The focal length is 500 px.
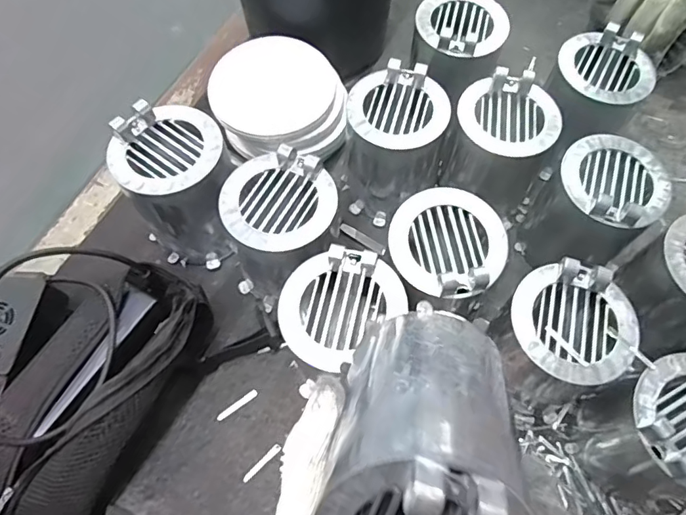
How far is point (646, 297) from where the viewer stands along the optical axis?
0.389 meters

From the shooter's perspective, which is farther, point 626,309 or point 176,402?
point 176,402

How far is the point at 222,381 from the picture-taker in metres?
0.435

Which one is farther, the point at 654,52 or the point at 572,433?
the point at 654,52

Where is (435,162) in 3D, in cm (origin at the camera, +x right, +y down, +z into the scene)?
(8.2, -8.4, 44.1)

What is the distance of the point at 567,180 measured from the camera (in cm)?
39.5

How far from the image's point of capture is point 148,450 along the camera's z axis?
0.412 metres

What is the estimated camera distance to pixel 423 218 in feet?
1.231

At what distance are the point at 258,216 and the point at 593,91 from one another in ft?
1.029

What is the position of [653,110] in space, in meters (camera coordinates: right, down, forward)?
(0.363, -0.172, 0.567)

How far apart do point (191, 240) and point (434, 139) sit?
226 millimetres

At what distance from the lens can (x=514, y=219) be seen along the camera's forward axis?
1.640ft

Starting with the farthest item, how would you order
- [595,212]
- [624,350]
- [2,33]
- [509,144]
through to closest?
1. [2,33]
2. [509,144]
3. [595,212]
4. [624,350]

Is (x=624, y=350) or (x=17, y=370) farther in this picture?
(x=17, y=370)

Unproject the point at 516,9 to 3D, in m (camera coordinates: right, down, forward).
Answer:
(0.227, -0.324, 0.644)

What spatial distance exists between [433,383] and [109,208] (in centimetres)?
41.5

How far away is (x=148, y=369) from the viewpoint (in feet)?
1.119

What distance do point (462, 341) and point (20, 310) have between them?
0.345 metres

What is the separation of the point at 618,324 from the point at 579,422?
0.369 feet

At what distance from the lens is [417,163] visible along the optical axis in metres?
0.427

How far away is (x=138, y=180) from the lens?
0.384 metres

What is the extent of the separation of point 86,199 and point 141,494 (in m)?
0.288

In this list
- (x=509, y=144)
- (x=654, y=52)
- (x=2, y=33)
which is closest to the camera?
(x=509, y=144)
